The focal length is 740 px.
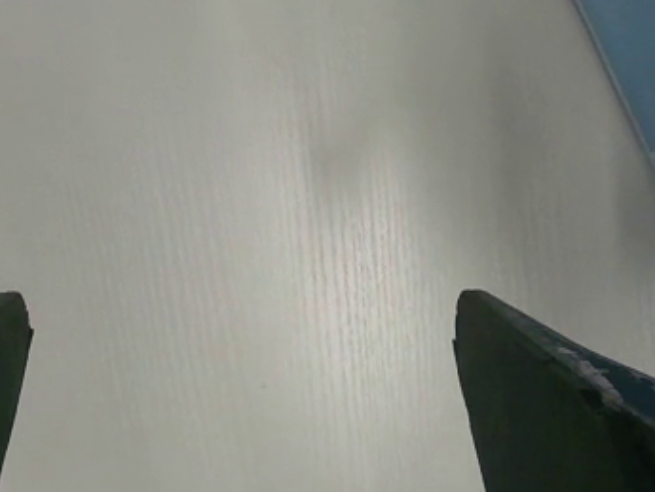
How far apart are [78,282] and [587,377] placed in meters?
0.31

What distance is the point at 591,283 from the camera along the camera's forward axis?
32.9cm

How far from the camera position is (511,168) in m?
0.33

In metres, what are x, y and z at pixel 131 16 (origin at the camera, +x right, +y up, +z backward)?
(-0.092, 0.108, -0.337)

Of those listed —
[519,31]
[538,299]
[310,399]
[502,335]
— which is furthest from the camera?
[310,399]

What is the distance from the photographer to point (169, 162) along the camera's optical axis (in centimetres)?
34.9

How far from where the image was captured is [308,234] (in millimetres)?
345

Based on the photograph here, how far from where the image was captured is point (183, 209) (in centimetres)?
35.2

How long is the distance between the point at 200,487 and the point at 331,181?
0.17 meters

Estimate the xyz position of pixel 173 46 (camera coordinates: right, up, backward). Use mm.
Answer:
(-72, 93, -337)

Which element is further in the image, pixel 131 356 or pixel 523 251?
pixel 131 356

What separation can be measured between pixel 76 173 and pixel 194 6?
101mm

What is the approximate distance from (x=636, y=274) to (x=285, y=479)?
0.19 metres

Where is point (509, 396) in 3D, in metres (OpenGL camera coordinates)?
(0.028, -0.023, -0.121)

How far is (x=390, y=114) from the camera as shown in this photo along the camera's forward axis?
1.076 feet

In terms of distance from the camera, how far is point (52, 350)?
0.38 metres

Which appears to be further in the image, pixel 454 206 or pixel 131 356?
pixel 131 356

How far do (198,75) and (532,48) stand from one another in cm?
14.7

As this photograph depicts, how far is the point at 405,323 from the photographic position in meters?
0.35

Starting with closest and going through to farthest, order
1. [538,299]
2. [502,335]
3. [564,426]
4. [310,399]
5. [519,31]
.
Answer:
[564,426] < [502,335] < [519,31] < [538,299] < [310,399]

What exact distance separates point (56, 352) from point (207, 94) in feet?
0.52

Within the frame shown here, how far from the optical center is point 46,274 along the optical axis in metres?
0.37

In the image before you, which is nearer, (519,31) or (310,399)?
(519,31)
